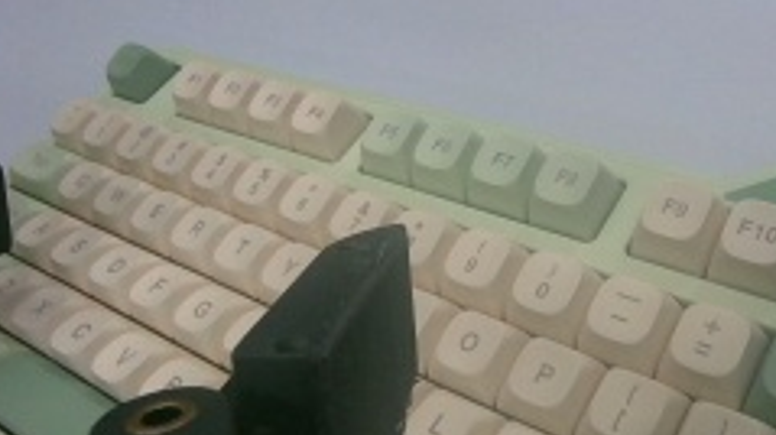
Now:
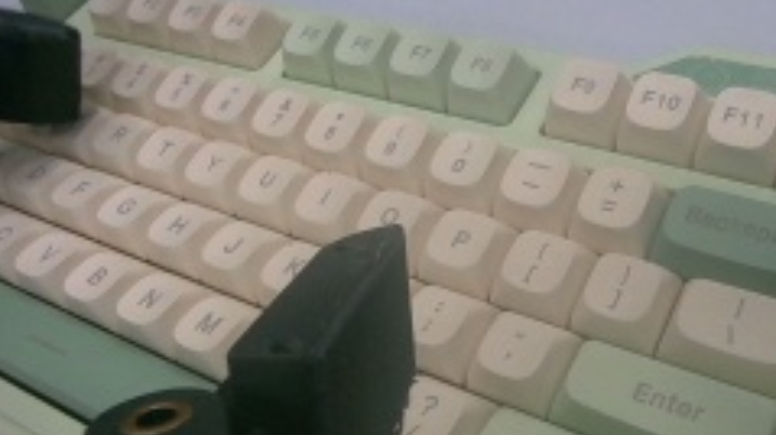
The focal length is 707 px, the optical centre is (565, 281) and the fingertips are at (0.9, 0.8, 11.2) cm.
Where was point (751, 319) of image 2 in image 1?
out of view
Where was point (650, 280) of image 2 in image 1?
out of view
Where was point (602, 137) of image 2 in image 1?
[692, 263]
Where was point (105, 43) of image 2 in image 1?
[185, 126]
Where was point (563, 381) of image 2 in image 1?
out of view
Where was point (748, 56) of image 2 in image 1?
out of view
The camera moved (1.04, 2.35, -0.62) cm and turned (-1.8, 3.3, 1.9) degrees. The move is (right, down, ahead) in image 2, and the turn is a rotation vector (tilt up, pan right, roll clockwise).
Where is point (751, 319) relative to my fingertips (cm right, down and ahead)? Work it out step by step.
In image 1: out of view, so can't triangulate
Estimated depth ≈ 12.7 cm
Right of the camera = (x - centre x) × depth / focal length = (751 - 565) × 12.7 / 707 = 3.3 cm
Down from the camera = (y - centre y) × depth / focal length = (319 - 281) × 12.7 / 707 = 0.7 cm
From the fingertips = (right, down, depth) - fingertips = (3.3, 0.7, 12.7) - (0.9, 0.8, 11.2) = (2.4, -0.1, 1.5) cm
Would closing now pinch that exact spot? maybe
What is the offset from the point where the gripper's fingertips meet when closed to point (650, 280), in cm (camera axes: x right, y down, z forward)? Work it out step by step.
In image 1: out of view, so can't triangulate
Estimated depth ≈ 13.6 cm
Right of the camera = (x - centre x) × depth / focal length = (650 - 565) × 13.6 / 707 = 1.6 cm
Down from the camera = (y - centre y) × depth / focal length = (280 - 281) × 13.6 / 707 = 0.0 cm
From the fingertips = (right, down, depth) - fingertips = (1.6, 0.0, 13.6) - (0.9, 0.8, 11.2) = (0.7, -0.8, 2.4) cm
Would closing now pinch that exact spot? no
